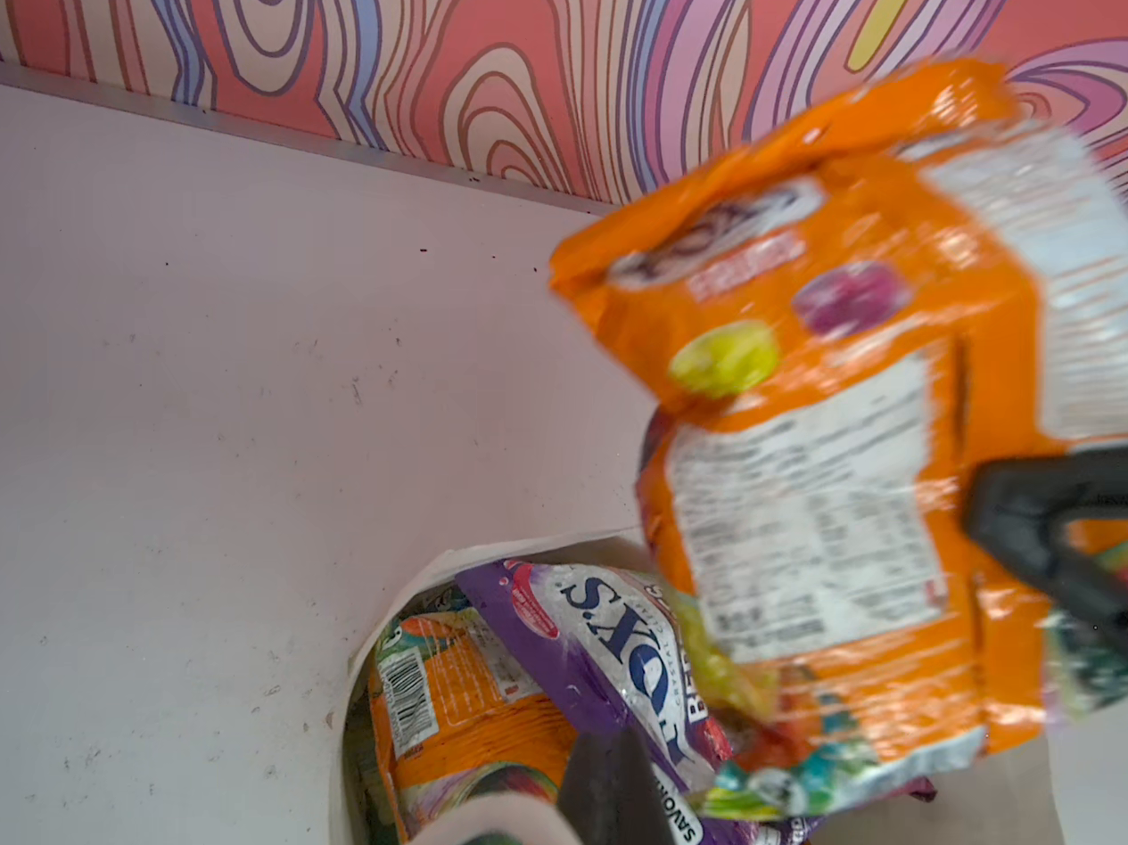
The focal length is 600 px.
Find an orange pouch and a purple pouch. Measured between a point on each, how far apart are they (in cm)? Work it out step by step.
Orange pouch: at (891, 303), depth ≈ 10.9 cm
Purple pouch: at (582, 623), depth ≈ 21.8 cm
Offset across the image ≈ 10.5 cm
Depth offset = 21.8 - 10.9 = 10.9 cm
Distance = √(offset across the image² + depth offset²) = √(10.5² + 10.9²) = 15.1 cm
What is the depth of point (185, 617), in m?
0.338
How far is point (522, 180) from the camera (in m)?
0.596
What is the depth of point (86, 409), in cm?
36.2
